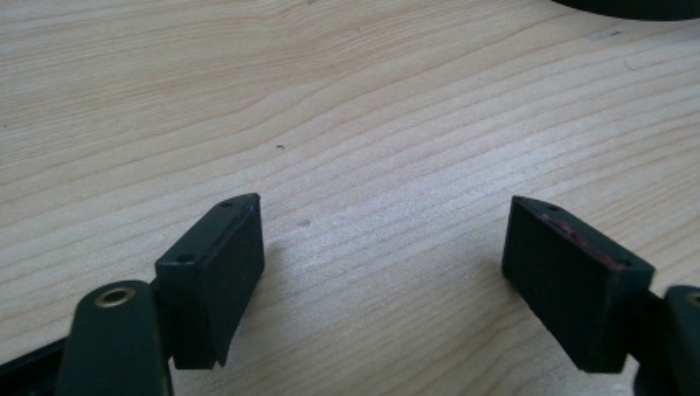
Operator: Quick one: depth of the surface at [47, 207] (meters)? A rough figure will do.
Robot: 0.12 meters or so.
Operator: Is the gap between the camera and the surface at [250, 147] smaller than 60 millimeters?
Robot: nope
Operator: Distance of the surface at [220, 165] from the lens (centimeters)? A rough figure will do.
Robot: Estimated at 13 centimeters.
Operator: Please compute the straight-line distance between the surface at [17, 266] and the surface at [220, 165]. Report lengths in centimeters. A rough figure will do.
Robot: approx 7 centimeters
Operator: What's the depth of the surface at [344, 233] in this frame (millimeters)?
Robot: I'd say 114 millimeters.
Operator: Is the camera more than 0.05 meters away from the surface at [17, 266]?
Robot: yep
